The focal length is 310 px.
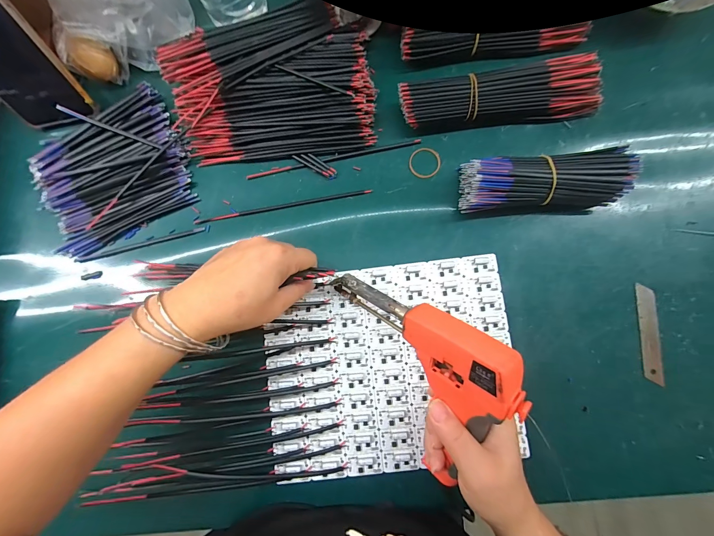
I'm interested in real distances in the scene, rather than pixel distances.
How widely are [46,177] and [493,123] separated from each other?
473 mm

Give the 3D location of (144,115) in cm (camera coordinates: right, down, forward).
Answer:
(-23.2, -16.7, 34.1)

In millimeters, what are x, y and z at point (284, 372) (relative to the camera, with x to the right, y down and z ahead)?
(-73, 105, 315)

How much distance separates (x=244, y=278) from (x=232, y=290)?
0.038ft

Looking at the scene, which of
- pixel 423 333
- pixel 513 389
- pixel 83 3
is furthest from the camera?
pixel 83 3

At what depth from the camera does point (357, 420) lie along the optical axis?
308mm

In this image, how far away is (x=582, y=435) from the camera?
299mm

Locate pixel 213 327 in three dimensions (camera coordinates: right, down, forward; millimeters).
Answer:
(-102, 42, 223)

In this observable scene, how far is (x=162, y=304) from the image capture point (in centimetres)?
21.6

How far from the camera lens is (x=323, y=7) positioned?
34.2 centimetres

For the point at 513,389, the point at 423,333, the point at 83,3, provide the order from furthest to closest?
the point at 83,3, the point at 423,333, the point at 513,389

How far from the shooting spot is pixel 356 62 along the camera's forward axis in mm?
322

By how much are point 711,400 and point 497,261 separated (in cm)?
23.5

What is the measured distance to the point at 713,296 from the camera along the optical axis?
0.992 feet

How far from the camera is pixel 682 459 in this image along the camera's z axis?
0.293 meters

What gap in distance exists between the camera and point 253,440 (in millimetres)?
308

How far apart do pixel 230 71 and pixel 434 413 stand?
36.9 centimetres

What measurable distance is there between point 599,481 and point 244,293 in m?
0.362

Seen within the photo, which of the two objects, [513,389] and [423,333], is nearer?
[513,389]

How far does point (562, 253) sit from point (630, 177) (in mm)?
85

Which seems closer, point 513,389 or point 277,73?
point 513,389

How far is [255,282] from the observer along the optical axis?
0.774 feet
